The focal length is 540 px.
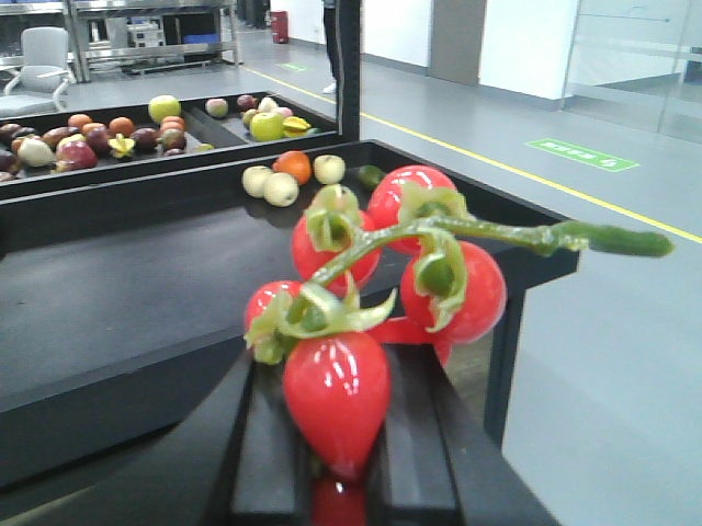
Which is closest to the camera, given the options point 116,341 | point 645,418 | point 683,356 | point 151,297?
point 116,341

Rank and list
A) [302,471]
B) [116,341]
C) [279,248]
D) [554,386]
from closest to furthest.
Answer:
[302,471] → [116,341] → [279,248] → [554,386]

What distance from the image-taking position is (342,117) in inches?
60.13

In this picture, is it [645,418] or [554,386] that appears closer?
[645,418]

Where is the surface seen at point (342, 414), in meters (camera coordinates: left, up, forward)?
(-0.001, -0.028, 0.085)

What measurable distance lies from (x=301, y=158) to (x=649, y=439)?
125.8cm

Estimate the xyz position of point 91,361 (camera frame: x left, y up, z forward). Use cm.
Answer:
(35.3, -17.6, 78.0)

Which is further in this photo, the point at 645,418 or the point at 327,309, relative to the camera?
the point at 645,418

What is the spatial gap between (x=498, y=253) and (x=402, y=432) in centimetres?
81.8

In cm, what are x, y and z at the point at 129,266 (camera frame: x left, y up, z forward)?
(39.8, -5.4, 103.8)

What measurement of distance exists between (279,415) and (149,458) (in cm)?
2.2

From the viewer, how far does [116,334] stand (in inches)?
32.96

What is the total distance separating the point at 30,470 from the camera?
2.114 feet

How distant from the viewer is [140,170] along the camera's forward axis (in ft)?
4.506

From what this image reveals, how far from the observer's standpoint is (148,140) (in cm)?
166.7

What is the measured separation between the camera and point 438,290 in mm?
110

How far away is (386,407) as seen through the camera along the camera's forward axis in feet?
0.296

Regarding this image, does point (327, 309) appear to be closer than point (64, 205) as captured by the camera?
Yes

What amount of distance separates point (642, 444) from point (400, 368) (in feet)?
5.740

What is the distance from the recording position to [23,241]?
3.761 feet

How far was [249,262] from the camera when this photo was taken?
40.93 inches

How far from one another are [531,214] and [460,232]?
1020 millimetres

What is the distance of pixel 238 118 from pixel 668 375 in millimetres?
1737
